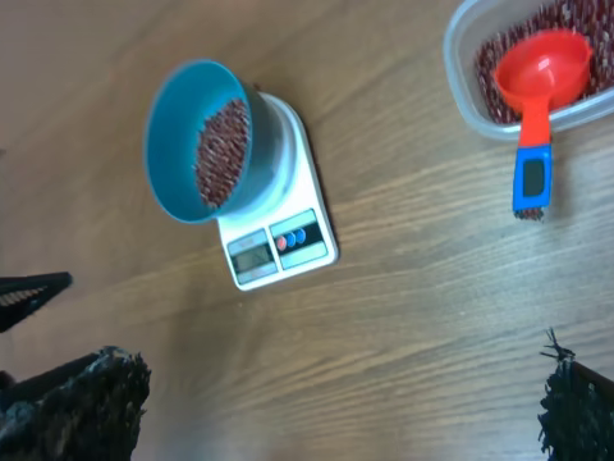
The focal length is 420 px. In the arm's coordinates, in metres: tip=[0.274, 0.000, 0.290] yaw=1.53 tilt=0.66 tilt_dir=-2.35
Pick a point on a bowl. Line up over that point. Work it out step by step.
Bowl: pixel (202, 87)
Where the gripper would land: (527, 270)
Offset right in the image ≈ -0.328 m
Offset up in the image ≈ 0.191 m
Image right, in the arm's axes = (cos(yaw), sin(yaw)) = (cos(1.53), sin(1.53)) = (0.041, 0.999)
Image up, in the arm's axes = (-sin(yaw), cos(yaw)) = (-0.999, 0.041)
Move = offset right × image right + offset up × image up = -0.328 × (0.041, 0.999) + 0.191 × (-0.999, 0.041) = (-0.204, -0.320) m
New position = tip + move = (0.274, 0.000) + (-0.204, -0.320) = (0.070, -0.320) m
Length of the move = √((-0.204)² + (-0.320)²) = 0.379 m
Lined up before the move (within 0.02 m)? 0.379 ≥ 0.02, so no
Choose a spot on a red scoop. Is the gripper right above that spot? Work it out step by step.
Red scoop: pixel (543, 69)
Where the gripper would land: (527, 270)
Offset right in the image ≈ 0.015 m
Offset up in the image ≈ 0.159 m
Image right, in the arm's axes = (cos(yaw), sin(yaw)) = (cos(1.53), sin(1.53)) = (0.041, 0.999)
Image up, in the arm's axes = (-sin(yaw), cos(yaw)) = (-0.999, 0.041)
Move = offset right × image right + offset up × image up = 0.015 × (0.041, 0.999) + 0.159 × (-0.999, 0.041) = (-0.158, 0.022) m
New position = tip + move = (0.274, 0.000) + (-0.158, 0.022) = (0.116, 0.022) m
Length of the move = √((-0.158)² + 0.022²) = 0.160 m
Lined up (within 0.02 m)? 0.160 ≥ 0.02, so no
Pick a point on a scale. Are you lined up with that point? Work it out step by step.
Scale: pixel (279, 243)
Where the gripper would land: (527, 270)
Offset right in the image ≈ -0.262 m
Offset up in the image ≈ 0.017 m
Image right, in the arm's axes = (cos(yaw), sin(yaw)) = (cos(1.53), sin(1.53)) = (0.041, 0.999)
Image up, in the arm's axes = (-sin(yaw), cos(yaw)) = (-0.999, 0.041)
Move = offset right × image right + offset up × image up = -0.262 × (0.041, 0.999) + 0.017 × (-0.999, 0.041) = (-0.028, -0.261) m
New position = tip + move = (0.274, 0.000) + (-0.028, -0.261) = (0.246, -0.261) m
Length of the move = √((-0.028)² + (-0.261)²) = 0.262 m
Lined up (within 0.02 m)? 0.262 ≥ 0.02, so no
